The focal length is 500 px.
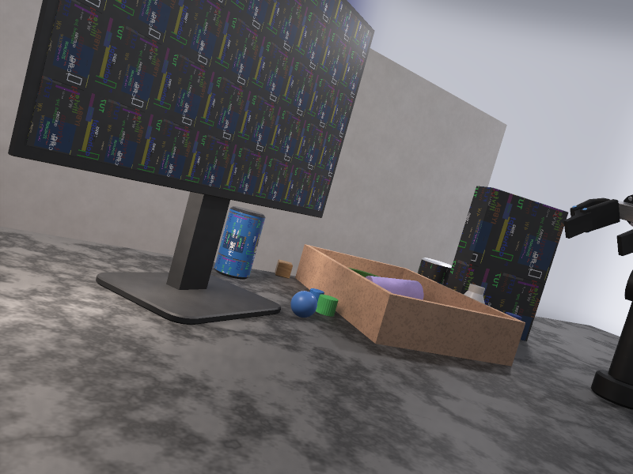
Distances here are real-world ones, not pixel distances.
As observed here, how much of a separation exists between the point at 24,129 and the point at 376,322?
501 millimetres

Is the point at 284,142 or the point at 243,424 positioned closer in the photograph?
the point at 243,424

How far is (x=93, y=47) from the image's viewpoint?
0.471 m

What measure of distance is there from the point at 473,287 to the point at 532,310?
0.194 meters

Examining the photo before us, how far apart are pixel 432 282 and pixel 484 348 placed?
0.267 m

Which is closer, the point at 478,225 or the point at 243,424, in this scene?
the point at 243,424

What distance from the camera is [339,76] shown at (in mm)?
845

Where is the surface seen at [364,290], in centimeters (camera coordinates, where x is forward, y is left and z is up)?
(78.8, -7.5, -8.4)

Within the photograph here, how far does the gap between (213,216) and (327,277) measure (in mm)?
302

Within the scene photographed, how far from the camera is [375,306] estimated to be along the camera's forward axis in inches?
29.39

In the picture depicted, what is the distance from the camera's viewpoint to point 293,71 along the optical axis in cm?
73.5

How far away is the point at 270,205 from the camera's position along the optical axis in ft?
2.561

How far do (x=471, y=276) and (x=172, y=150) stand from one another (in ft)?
2.222

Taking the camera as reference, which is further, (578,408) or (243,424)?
(578,408)

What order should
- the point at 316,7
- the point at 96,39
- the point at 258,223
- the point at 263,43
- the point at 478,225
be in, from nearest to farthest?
1. the point at 96,39
2. the point at 263,43
3. the point at 316,7
4. the point at 258,223
5. the point at 478,225

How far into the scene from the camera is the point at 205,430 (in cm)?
35.9

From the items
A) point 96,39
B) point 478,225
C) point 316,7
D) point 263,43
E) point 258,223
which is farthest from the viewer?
point 478,225

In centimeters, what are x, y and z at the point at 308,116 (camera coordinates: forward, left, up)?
(80.0, 1.3, 19.2)

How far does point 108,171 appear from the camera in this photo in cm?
52.2

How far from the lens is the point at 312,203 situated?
88.7 centimetres

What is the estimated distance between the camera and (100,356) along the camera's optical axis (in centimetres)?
43.0

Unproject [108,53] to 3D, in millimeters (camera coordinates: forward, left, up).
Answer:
(485, 201, 177)

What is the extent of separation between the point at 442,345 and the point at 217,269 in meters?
0.406
